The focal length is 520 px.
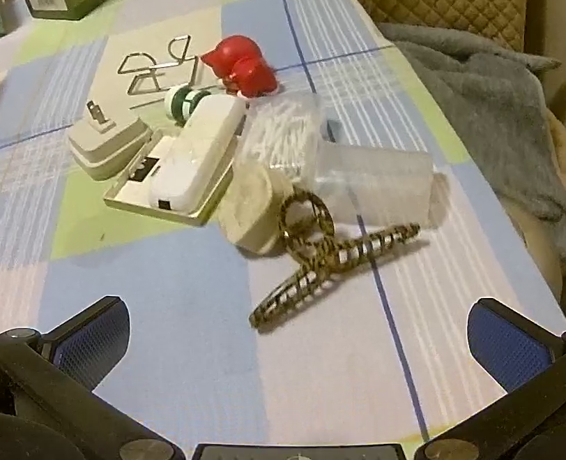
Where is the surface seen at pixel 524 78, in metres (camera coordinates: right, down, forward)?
(0.380, -0.231, 0.731)

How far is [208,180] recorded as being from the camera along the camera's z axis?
374 mm

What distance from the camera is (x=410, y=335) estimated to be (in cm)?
27.4

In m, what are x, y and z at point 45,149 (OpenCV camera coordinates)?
(-0.228, -0.073, 0.460)

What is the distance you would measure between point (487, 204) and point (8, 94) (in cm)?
53.9

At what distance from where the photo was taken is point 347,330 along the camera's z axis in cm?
28.4

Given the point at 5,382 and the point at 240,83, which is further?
the point at 240,83

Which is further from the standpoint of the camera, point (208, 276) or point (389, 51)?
point (389, 51)

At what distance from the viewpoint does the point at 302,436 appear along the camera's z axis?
0.815ft

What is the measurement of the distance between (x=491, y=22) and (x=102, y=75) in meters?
0.711

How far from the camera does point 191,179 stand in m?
0.364

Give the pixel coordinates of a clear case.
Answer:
[372, 179]

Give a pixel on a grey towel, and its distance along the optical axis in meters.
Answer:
[500,120], 0.744 meters

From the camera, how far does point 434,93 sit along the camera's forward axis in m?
0.752

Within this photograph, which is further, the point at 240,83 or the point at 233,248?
the point at 240,83

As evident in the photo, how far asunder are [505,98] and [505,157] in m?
0.096

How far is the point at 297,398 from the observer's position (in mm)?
262

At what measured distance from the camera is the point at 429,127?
1.254 feet

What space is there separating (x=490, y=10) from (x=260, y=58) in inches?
24.45
